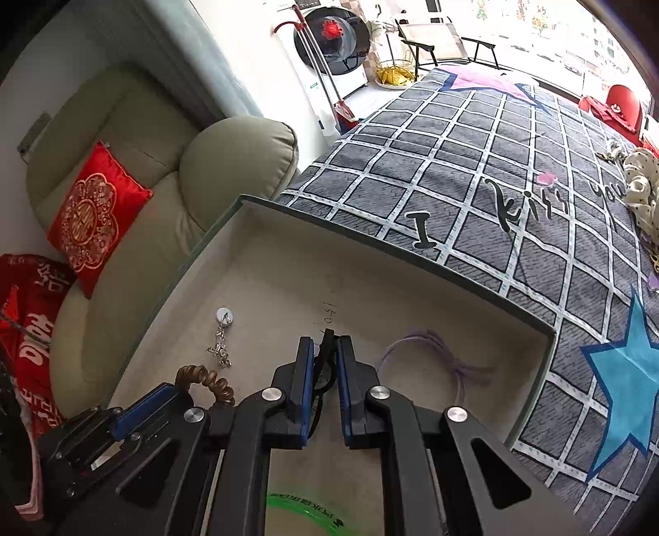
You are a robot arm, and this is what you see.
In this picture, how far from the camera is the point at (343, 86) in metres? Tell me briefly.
Roughly 1.300 m.
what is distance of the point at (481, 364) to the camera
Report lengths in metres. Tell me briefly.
0.100 m.
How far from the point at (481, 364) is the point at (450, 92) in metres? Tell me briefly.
I get 0.323 m.
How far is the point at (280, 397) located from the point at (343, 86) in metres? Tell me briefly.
1.806 m
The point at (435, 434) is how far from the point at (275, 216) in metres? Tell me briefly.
approx 0.147 m
